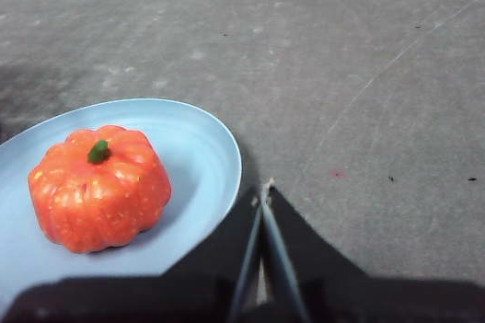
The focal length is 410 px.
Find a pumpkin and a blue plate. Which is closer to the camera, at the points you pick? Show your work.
Pumpkin: at (99, 188), depth ≈ 23.0 cm
Blue plate: at (210, 154), depth ≈ 31.8 cm
Compare the depths: 23.0 < 31.8
Closer: pumpkin
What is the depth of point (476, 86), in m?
0.37
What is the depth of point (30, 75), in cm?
46.3
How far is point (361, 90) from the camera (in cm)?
38.0
